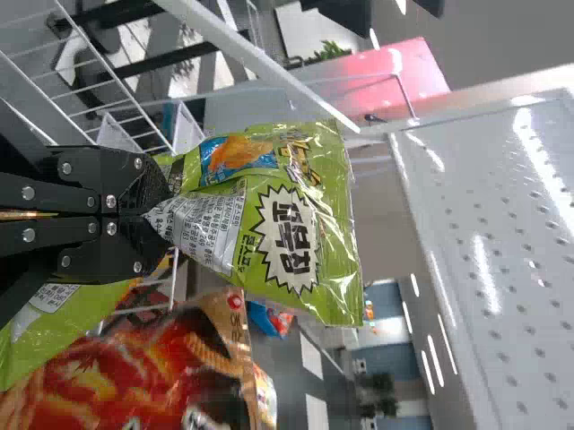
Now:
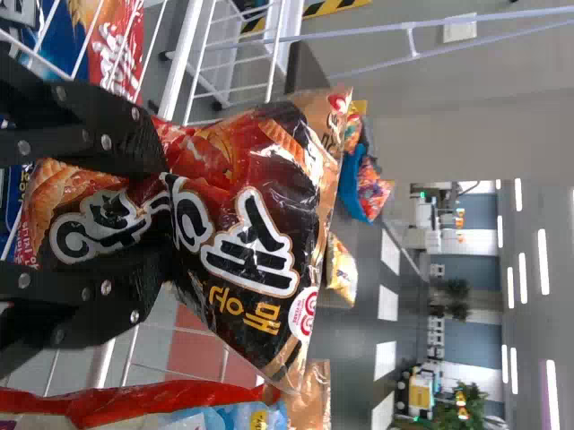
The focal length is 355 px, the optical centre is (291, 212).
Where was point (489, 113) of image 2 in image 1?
[366, 228]
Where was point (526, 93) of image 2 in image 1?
[389, 212]
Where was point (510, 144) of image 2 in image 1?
[389, 250]
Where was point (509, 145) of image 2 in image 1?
[388, 251]
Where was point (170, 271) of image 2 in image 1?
moved
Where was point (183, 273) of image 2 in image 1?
moved
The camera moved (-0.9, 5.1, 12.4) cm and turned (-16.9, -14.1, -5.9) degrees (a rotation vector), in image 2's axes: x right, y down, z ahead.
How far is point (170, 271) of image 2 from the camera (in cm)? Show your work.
Same point in image 1: it moved, so can't triangulate
Depth ~ 16.5 cm
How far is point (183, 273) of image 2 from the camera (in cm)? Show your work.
Same point in image 1: it moved, so can't triangulate
Depth ~ 15.9 cm
